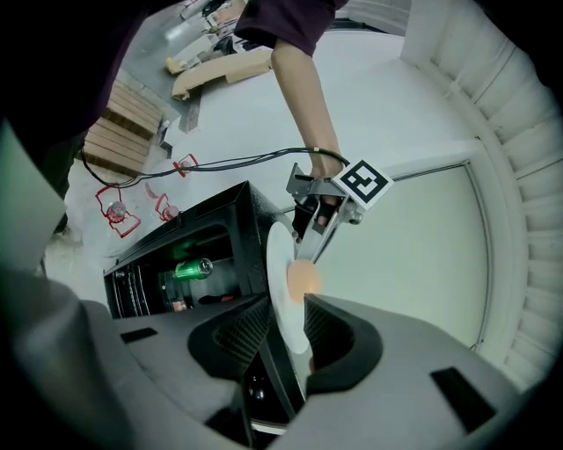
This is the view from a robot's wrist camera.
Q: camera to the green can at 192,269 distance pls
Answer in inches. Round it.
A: Estimated at 13 in.
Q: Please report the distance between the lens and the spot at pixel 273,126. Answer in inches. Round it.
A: I'd say 31 in.
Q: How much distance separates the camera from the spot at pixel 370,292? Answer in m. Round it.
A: 0.68 m, roughly.
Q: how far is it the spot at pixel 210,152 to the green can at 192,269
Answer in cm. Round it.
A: Close to 93 cm.
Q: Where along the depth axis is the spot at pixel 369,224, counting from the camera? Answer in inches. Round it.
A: Its depth is about 27 in.
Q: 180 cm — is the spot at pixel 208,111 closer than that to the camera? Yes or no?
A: yes
